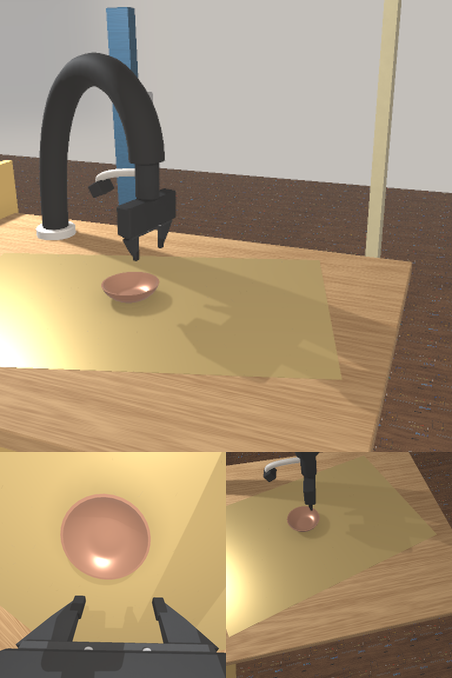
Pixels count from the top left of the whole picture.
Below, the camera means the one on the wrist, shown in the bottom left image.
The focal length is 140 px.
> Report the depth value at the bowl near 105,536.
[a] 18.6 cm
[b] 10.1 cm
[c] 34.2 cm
[a]
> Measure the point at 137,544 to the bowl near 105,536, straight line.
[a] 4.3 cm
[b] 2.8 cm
[a]
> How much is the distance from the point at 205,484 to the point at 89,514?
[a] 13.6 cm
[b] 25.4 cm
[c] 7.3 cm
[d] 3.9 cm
[a]
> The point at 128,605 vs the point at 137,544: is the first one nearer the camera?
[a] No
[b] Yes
[a]
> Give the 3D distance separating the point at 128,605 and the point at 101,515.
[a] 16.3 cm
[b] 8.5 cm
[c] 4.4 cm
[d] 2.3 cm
[a]
